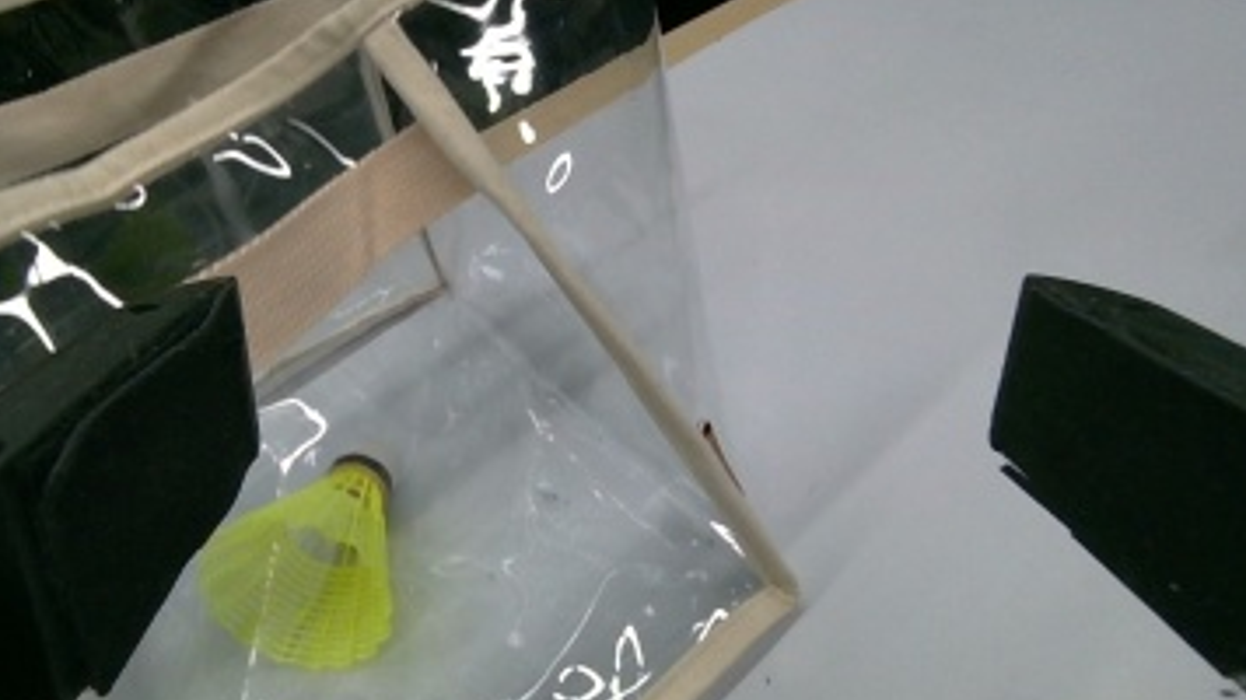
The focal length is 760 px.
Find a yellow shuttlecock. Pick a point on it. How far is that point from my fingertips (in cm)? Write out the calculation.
Where the fingertips would meet: at (638, 314), depth ≈ 11.2 cm
Yellow shuttlecock: at (309, 568), depth ≈ 28.1 cm
Ahead = object depth − fingertip depth = 28.1 − 11.2 = 16.9 cm
Right of the fingertips ≈ -10.7 cm
Down from the fingertips ≈ 9.7 cm
Distance = √(ahead² + right² + down²) = √(16.9² + (-10.7)² + 9.7²) = 22.2 cm
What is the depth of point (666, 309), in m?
0.36
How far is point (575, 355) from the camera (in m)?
0.35
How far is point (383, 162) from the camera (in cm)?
20.5
